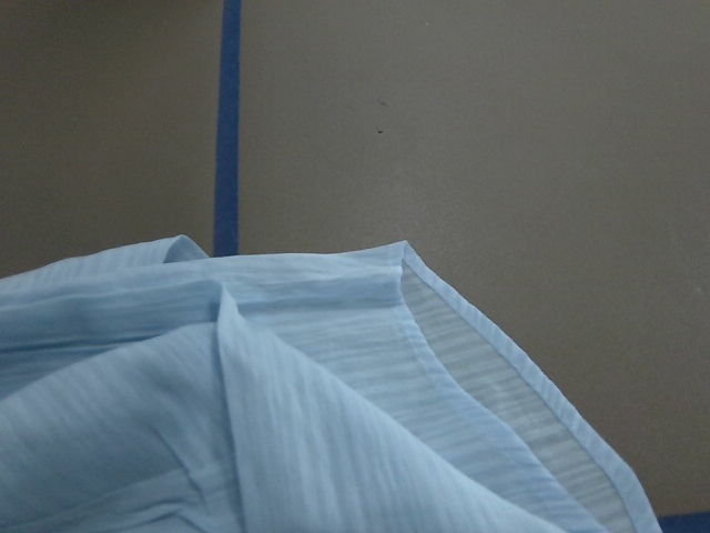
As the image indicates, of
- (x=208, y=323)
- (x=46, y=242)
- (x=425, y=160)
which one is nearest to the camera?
(x=208, y=323)

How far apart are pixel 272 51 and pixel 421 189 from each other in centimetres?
11.8

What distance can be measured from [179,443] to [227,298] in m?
0.050

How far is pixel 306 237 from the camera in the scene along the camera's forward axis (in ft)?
0.716

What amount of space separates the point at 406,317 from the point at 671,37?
290 millimetres

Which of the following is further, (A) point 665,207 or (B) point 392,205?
(A) point 665,207

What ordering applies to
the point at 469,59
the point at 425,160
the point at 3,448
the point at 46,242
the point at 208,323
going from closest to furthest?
the point at 3,448 < the point at 208,323 < the point at 46,242 < the point at 425,160 < the point at 469,59

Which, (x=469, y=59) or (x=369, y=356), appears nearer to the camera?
(x=369, y=356)

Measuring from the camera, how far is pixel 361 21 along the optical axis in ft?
1.002

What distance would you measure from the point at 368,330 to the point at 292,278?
0.035 meters

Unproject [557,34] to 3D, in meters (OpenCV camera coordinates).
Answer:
(0.127, -0.145, 0.323)

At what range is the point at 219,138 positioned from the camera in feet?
0.794

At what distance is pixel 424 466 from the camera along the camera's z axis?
15.4 cm

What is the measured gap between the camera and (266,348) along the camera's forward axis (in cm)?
17.2

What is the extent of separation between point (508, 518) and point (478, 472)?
2.3cm

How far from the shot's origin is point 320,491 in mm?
148

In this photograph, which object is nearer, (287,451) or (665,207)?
(287,451)

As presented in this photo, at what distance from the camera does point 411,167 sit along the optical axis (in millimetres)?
247

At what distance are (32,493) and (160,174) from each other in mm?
132

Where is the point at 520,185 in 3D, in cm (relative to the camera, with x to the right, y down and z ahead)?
(8.0, -3.8, 24.9)

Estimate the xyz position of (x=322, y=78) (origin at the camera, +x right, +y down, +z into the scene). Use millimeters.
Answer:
(-18, -100, 274)

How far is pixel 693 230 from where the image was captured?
247mm

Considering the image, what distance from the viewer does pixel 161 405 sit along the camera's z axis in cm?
15.9
